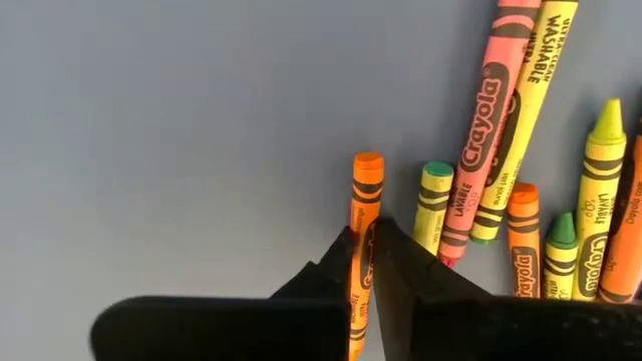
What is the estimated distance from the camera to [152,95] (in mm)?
90

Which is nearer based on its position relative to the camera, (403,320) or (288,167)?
(403,320)

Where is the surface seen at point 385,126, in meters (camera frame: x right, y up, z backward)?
(0.018, 0.016, -0.093)

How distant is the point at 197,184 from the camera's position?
10.2 cm

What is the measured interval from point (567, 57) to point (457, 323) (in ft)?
0.266

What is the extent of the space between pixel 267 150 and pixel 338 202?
0.091 ft

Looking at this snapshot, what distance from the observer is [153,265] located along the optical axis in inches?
4.61

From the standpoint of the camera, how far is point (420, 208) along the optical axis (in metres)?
0.102

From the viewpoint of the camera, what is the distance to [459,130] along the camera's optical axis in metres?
0.093

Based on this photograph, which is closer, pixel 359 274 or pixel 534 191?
pixel 359 274

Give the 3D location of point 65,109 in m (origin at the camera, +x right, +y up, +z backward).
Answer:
(-0.074, 0.021, -0.092)

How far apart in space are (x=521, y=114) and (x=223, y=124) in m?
0.082

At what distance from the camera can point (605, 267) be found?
4.28 inches

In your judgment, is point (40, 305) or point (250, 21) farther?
point (40, 305)

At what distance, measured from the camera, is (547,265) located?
112mm

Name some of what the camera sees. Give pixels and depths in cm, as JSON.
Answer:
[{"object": "orange crayon", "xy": [363, 226], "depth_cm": 10.2}]

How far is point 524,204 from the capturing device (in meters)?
0.099

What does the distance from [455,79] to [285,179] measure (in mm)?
56
